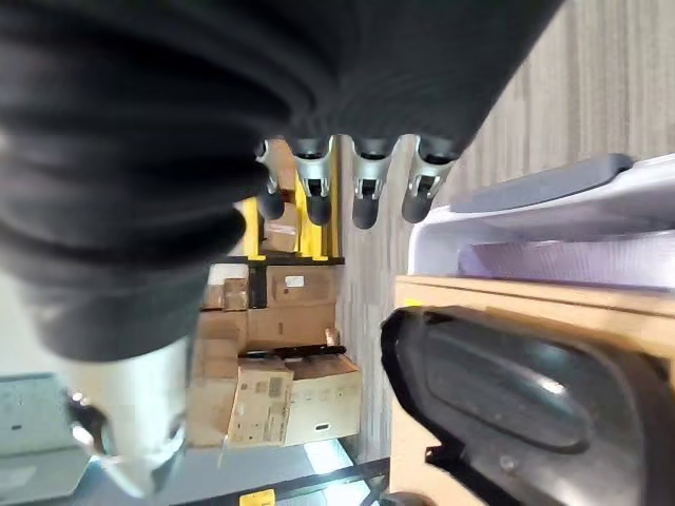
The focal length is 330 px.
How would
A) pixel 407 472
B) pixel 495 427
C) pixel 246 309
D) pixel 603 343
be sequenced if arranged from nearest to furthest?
pixel 603 343 → pixel 495 427 → pixel 407 472 → pixel 246 309

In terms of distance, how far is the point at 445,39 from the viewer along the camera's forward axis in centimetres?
6.9

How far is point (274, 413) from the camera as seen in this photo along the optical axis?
5.244ft

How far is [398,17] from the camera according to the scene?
0.061 m

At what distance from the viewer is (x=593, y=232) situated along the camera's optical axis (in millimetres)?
306

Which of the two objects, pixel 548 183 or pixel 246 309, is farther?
pixel 246 309

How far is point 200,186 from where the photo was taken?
0.065 metres

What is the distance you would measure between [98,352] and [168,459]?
7.6cm

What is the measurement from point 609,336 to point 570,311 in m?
0.032

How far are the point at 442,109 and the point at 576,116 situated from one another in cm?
92.7

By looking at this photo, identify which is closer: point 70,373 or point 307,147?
point 70,373

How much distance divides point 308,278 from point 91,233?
1.980m

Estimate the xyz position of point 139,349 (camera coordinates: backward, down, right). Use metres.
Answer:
(-0.077, 0.018, -0.041)

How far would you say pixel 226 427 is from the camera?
1.574 m

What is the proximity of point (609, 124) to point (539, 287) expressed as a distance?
0.670 m

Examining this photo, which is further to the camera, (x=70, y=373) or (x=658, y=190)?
(x=658, y=190)

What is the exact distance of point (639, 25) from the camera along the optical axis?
0.639 meters

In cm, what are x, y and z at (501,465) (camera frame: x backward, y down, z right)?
(-28.7, 16.8, 15.5)

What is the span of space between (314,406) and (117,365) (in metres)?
1.727

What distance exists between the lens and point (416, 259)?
0.532m

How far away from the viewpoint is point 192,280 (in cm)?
7.8

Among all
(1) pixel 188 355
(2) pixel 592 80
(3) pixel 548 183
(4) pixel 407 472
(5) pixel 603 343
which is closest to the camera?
(1) pixel 188 355

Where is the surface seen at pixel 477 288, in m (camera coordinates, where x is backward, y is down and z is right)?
(-0.358, 0.021, 0.168)
